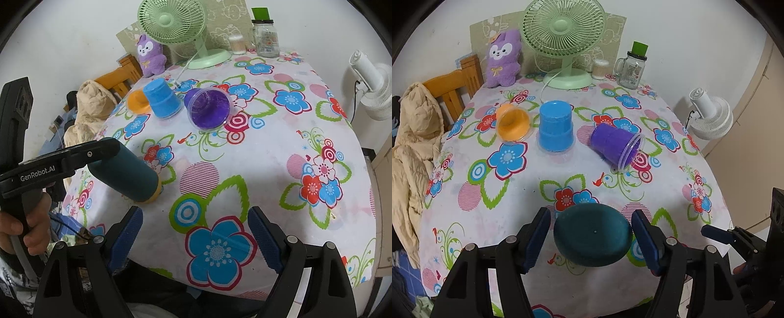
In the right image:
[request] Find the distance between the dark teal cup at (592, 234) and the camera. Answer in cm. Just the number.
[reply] 10.4
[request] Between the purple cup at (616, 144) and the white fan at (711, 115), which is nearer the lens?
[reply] purple cup
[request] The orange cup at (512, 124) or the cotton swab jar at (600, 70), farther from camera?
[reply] cotton swab jar
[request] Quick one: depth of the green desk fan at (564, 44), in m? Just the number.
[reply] 0.280
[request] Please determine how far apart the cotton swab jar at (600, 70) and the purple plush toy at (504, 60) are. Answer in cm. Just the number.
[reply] 35.0
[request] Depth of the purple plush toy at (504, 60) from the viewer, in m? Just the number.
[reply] 0.337
